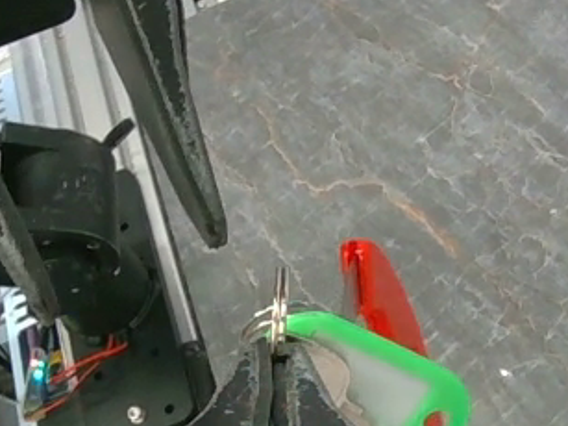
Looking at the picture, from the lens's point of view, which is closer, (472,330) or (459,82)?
(472,330)

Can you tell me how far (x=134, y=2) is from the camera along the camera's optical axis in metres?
0.163

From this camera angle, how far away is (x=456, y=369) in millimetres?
449

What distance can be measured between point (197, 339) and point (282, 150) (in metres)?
0.146

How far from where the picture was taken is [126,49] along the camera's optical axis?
0.579ft

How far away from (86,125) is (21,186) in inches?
8.56

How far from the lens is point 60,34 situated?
2.247 ft

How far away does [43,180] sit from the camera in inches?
16.28

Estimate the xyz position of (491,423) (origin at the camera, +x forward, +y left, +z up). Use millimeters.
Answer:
(429, -113, -115)

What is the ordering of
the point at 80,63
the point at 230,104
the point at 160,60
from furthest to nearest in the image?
the point at 80,63
the point at 230,104
the point at 160,60

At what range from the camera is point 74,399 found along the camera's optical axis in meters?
0.498

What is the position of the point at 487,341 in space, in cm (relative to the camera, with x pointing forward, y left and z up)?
(45.2, -11.6, -7.4)

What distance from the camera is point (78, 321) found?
474 mm

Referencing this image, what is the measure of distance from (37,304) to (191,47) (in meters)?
0.484

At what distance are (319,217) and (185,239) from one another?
9.3 cm

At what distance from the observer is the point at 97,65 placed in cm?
65.0

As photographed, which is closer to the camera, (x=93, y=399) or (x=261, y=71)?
(x=93, y=399)

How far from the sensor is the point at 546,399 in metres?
0.428

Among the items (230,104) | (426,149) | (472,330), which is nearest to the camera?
(472,330)

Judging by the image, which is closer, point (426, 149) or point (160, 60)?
point (160, 60)

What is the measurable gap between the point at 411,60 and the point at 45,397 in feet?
1.102

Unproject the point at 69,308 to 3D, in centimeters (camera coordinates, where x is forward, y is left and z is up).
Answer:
(44.1, 11.9, -5.3)

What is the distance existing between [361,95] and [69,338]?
0.848ft
